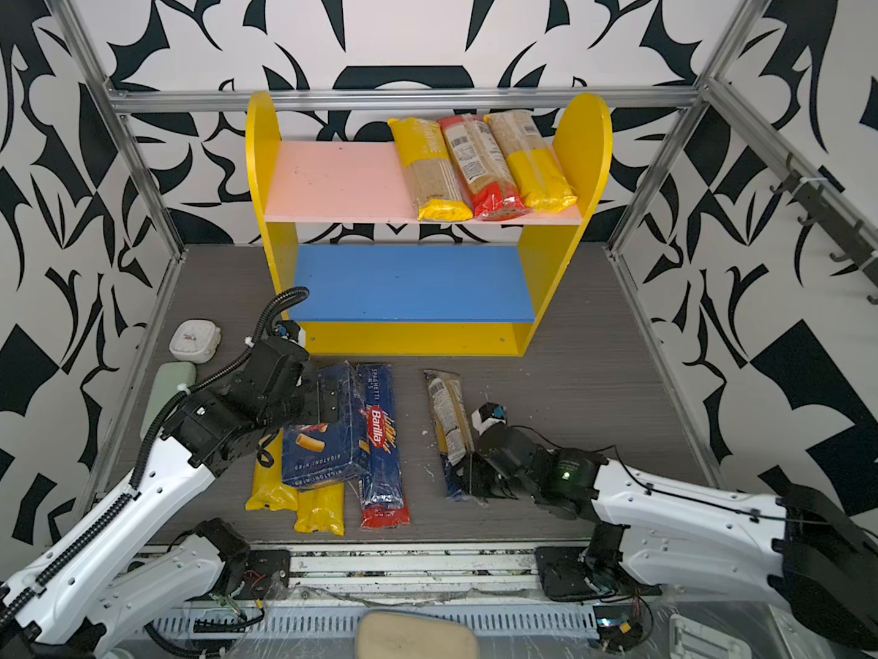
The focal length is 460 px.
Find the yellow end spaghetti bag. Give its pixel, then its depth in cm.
(542, 180), 71.9 cm
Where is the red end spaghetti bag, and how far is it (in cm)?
(484, 168), 72.9 cm
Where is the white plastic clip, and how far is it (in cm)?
(693, 645), 67.7 cm
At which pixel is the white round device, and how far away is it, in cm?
(193, 340), 100.1 cm
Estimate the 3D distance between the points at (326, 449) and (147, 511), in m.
0.380
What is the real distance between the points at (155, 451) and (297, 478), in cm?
35.0
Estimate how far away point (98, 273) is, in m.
0.944
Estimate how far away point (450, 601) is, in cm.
72.9
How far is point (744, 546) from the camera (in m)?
0.459
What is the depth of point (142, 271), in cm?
112.3
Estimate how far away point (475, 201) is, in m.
0.703
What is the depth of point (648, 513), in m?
0.525
